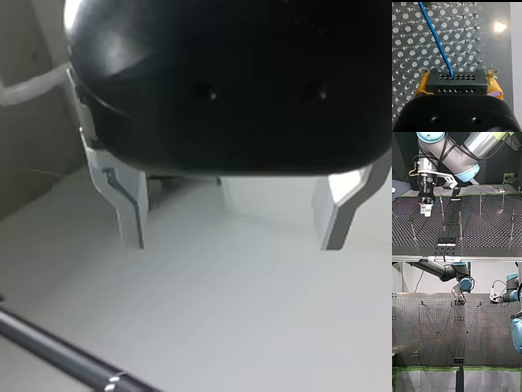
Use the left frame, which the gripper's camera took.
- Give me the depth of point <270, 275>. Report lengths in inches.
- 60.5 inches
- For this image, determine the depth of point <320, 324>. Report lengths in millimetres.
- 1325 millimetres
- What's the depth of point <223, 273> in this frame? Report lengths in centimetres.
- 159.7 centimetres
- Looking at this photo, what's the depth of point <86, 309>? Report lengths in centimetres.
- 159.9 centimetres
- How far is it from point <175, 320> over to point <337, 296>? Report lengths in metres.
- 0.471 metres
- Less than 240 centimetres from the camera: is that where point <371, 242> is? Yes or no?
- yes
